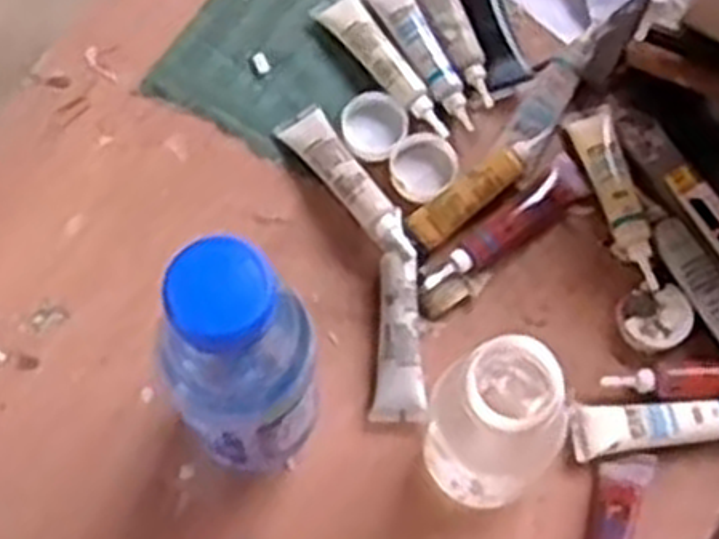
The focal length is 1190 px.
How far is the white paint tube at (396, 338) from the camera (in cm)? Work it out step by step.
Edges: (397, 253), (396, 425)
Real size ≈ 8.8 cm
Size in pixels = sqrt((397 - 396)^2 + (425 - 253)^2) = 172 px
Distance = focal length * real size / size in pixels = 1190 * 8.8 / 172 = 60.9 cm
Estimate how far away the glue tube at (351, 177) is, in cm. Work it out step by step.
Edges: (298, 115), (411, 260)
Real size ≈ 9.9 cm
Size in pixels = sqrt((411 - 298)^2 + (260 - 115)^2) = 184 px
Distance = focal length * real size / size in pixels = 1190 * 9.9 / 184 = 64.0 cm
